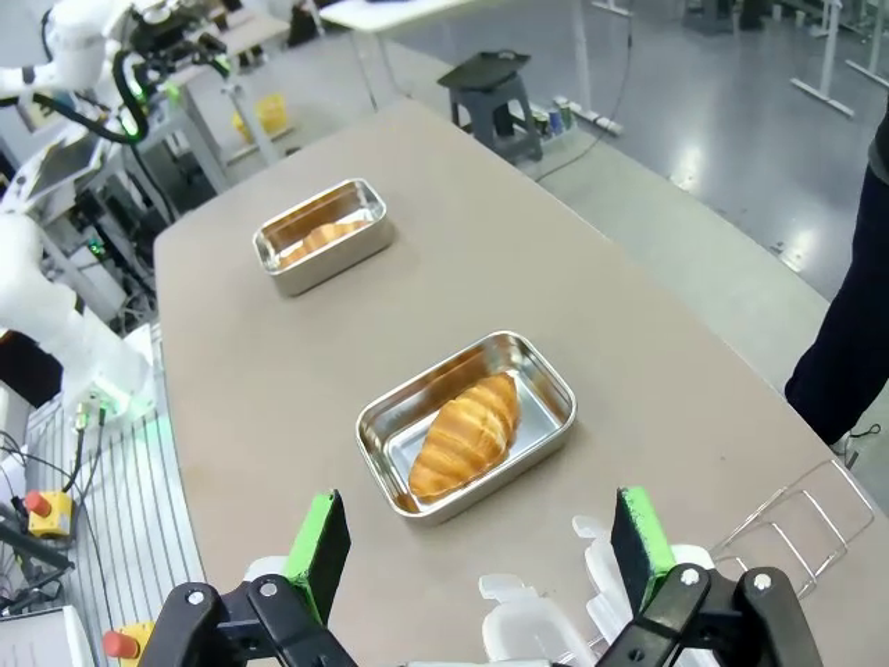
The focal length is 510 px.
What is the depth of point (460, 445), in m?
0.417
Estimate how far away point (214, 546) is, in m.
0.503
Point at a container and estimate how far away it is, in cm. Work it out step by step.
Location: (393, 424)
Edge pixels: (433, 367), (502, 484)
Span in the image = sqrt((502 - 433)^2 + (484 - 367)^2) = 136 px
Real span: about 12.3 cm
Distance = focal length * real span / span in the image = 510 * 12.3 / 136 = 46.1 cm
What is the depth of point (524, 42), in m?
2.906
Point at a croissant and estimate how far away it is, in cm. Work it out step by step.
Location: (467, 441)
Edge pixels: (409, 475), (517, 404)
Span in the image = sqrt((517 - 409)^2 + (475 - 404)^2) = 129 px
Real span: about 11.1 cm
Distance = focal length * real span / span in the image = 510 * 11.1 / 129 = 43.9 cm
